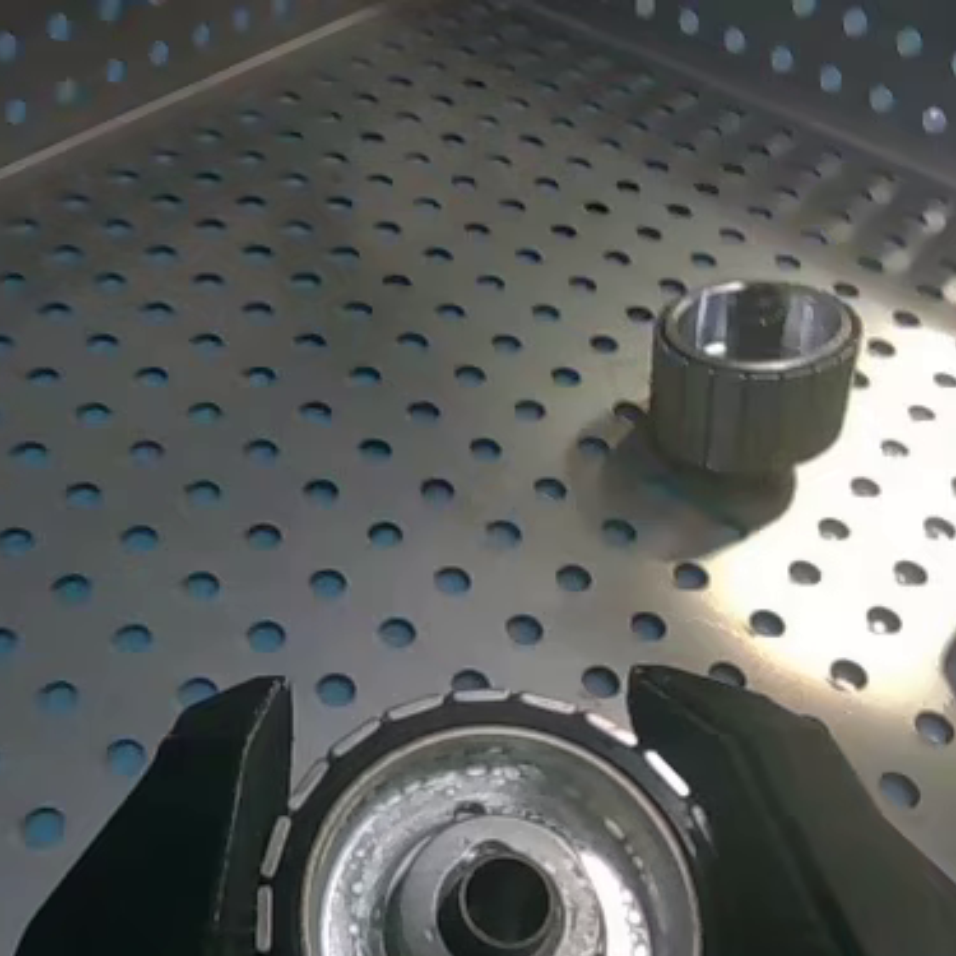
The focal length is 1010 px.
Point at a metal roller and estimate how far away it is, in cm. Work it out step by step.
Pixel: (750, 355)
Edge pixels: (655, 373), (851, 384)
Size in the image = sqrt((851 - 655)**2 + (384 - 373)**2) = 196 px
Actual size ~ 3.4 cm
Distance = focal length * actual size / size in the image = 1010 * 3.4 / 196 = 17.5 cm
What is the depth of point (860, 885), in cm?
6.6
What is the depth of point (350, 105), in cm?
26.2
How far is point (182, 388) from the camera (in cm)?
19.5
